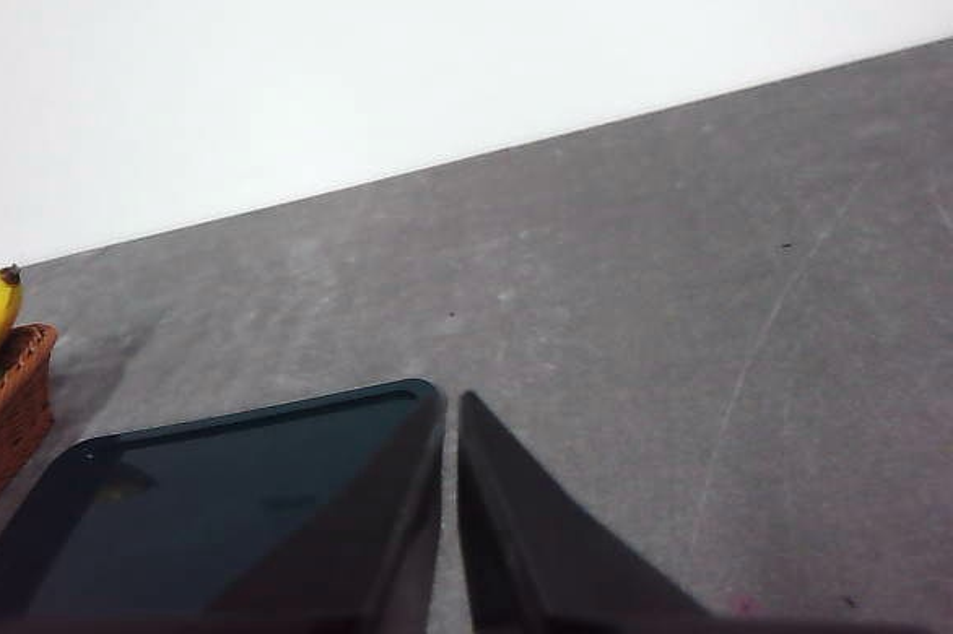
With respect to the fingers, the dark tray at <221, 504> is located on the left.
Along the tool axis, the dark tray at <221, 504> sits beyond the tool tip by 8.8 inches.
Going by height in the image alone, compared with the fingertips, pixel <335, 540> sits lower.
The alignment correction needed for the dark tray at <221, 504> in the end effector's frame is 4.9 inches left and 8.4 inches down.
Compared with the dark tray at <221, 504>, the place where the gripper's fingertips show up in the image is higher.
